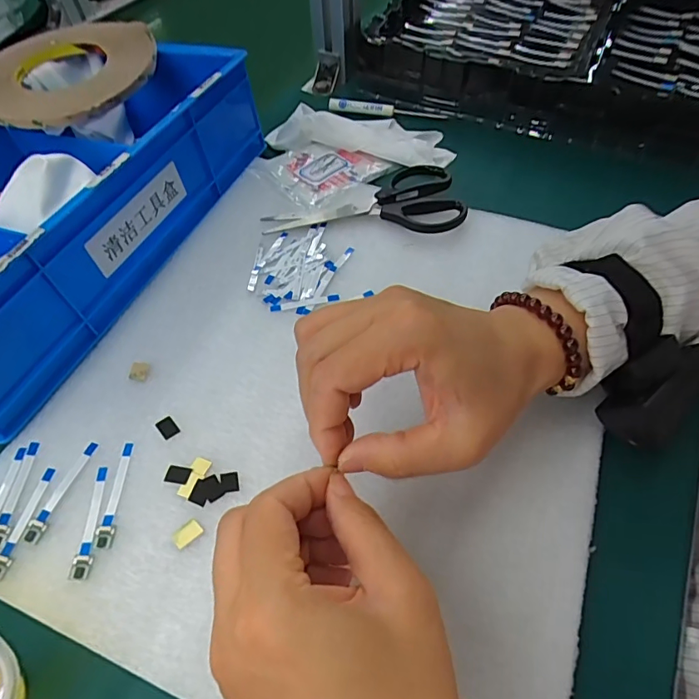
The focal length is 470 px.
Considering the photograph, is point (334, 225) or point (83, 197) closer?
point (83, 197)

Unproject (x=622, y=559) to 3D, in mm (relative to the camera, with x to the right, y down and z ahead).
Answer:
(145, 112, 253)

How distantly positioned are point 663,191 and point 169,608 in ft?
1.690

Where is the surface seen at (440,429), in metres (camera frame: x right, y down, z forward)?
(0.040, 0.036, 0.210)

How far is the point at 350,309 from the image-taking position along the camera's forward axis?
0.228 meters

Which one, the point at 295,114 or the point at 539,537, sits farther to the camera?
the point at 295,114

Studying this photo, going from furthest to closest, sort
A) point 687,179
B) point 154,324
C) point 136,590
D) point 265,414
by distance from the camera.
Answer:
1. point 687,179
2. point 154,324
3. point 265,414
4. point 136,590

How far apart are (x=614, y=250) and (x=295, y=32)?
474mm

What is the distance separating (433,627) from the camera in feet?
0.546

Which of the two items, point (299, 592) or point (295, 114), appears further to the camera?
point (295, 114)

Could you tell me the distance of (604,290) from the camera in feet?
0.802

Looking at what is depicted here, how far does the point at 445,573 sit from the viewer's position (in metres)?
0.244

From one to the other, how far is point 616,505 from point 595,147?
0.343 metres

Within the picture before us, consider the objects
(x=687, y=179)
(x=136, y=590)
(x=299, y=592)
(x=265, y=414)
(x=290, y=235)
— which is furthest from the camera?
(x=687, y=179)

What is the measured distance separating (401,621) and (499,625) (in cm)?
9.7

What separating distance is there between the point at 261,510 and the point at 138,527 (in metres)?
0.118

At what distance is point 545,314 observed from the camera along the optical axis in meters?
0.247

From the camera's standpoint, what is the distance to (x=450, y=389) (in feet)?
0.678

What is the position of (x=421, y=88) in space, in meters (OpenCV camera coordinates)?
(0.074, -0.270, 0.490)

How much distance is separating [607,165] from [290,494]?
17.14 inches

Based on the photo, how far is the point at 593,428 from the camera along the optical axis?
28.4 cm

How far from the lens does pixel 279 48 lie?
23.81 inches

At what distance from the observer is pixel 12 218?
1.164 ft
